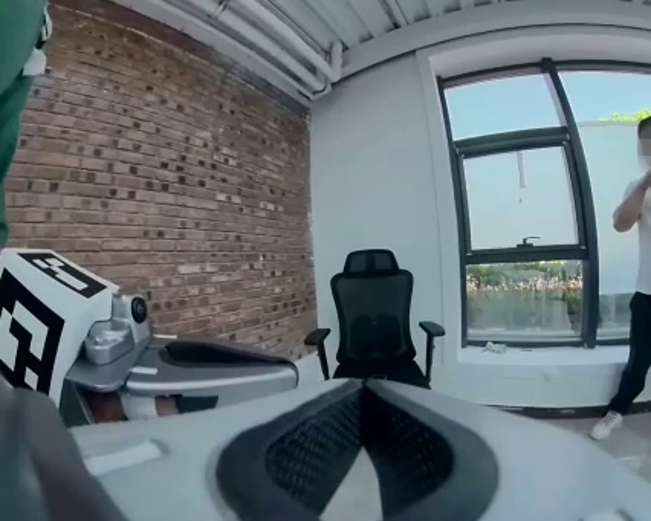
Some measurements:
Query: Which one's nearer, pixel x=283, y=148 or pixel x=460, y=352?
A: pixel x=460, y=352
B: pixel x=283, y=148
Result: A: pixel x=460, y=352
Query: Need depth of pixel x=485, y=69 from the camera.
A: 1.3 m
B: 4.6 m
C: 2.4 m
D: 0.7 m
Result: A: 1.3 m
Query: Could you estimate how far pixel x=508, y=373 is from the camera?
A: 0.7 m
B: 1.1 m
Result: B: 1.1 m
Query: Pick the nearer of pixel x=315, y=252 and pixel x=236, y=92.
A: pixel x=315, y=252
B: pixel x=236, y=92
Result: B: pixel x=236, y=92
